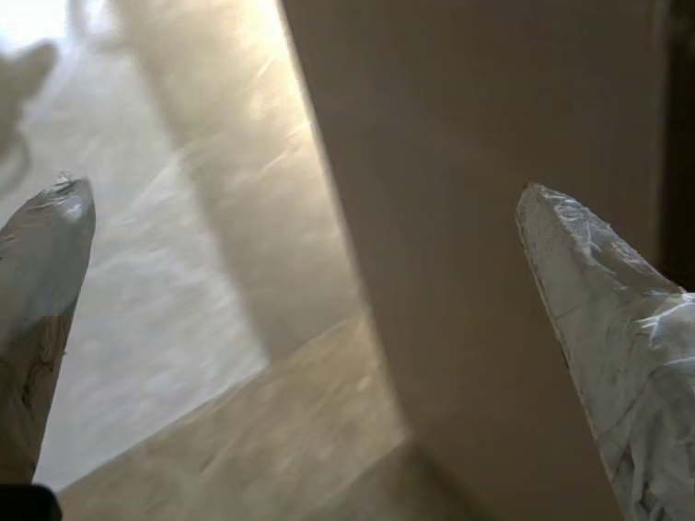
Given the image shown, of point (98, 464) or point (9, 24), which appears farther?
point (98, 464)

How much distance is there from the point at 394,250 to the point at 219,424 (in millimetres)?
389

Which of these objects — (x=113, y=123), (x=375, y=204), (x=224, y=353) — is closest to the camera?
(x=375, y=204)

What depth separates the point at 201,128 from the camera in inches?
22.04

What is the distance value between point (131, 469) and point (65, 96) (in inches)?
16.24

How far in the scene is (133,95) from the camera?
51.2 cm

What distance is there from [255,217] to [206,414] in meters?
0.243

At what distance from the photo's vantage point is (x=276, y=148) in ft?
2.014

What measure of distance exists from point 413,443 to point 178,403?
264mm

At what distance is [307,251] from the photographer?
684 mm

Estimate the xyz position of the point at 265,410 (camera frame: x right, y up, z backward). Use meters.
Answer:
(-0.097, -0.173, -0.689)

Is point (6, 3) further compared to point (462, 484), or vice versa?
point (462, 484)

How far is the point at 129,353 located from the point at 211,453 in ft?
0.484

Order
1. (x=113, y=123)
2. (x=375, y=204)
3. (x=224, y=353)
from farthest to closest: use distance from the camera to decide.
1. (x=224, y=353)
2. (x=113, y=123)
3. (x=375, y=204)

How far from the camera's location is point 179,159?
559 mm

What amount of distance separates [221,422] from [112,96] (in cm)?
38.7

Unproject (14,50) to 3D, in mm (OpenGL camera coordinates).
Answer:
(-274, 173, -446)

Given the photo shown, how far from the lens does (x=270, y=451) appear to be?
2.126 ft

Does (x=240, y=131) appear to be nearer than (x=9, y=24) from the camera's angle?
No

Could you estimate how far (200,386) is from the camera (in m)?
0.672

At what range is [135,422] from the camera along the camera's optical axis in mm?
643

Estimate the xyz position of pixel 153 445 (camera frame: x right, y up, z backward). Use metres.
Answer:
(-0.221, -0.211, -0.656)

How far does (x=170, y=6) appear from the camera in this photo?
505 mm
